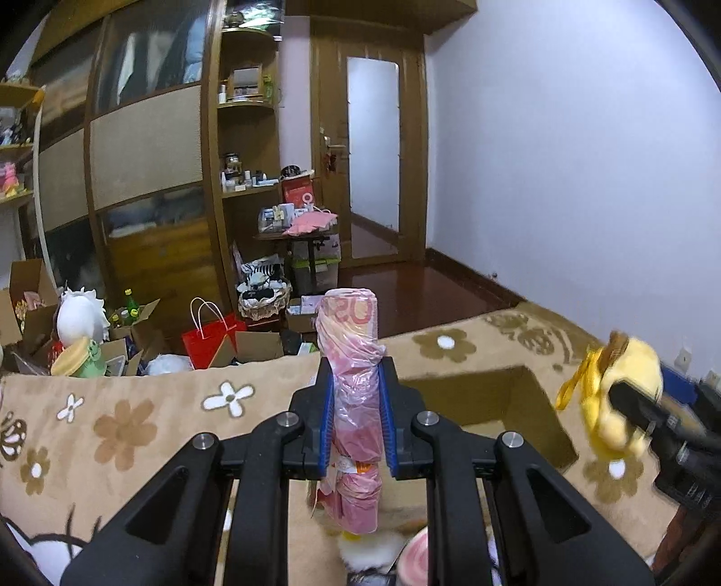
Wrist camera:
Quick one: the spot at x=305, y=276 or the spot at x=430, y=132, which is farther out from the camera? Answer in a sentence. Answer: Measured from the camera, the farther of the spot at x=430, y=132 and the spot at x=305, y=276 is the spot at x=430, y=132.
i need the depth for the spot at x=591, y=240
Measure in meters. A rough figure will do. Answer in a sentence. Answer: From the look of it, the spot at x=591, y=240 is 0.9 m from the camera.
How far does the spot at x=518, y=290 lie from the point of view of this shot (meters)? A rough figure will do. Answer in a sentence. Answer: Along the camera's viewing axis, the spot at x=518, y=290 is 1.5 m out.
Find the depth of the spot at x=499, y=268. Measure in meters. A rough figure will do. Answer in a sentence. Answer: Looking through the camera, the spot at x=499, y=268 is about 1.6 m away.
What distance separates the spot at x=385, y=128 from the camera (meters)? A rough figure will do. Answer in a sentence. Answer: The camera sees the spot at x=385, y=128 at a depth of 1.8 m.
